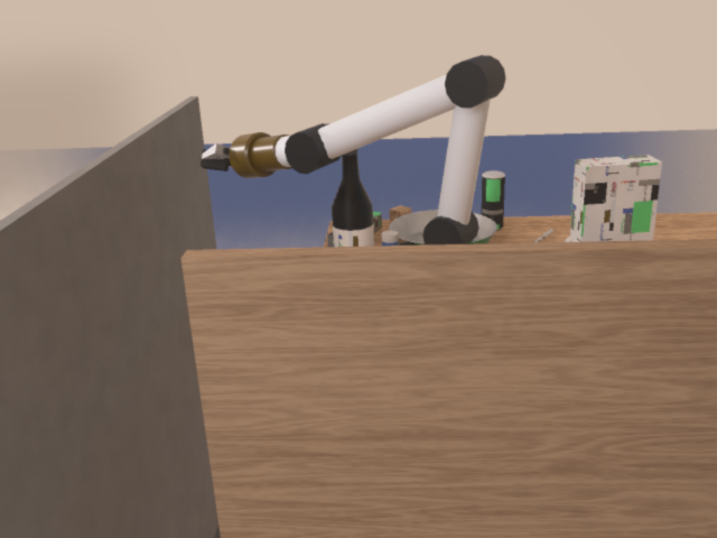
How much distance separates the camera from the box near <615, 198> (mm)?
Answer:
1471 mm
quick check: the spot at pixel <465, 164> or the can near <493, 196> closer to cam?
Answer:
the spot at pixel <465, 164>
the spot at pixel <484, 57> vs the spot at pixel <119, 147>, which is further away
Answer:
the spot at pixel <119, 147>
Depth estimate for the spot at pixel <463, 212>, please. I need it in mm.
Answer:
1147 mm
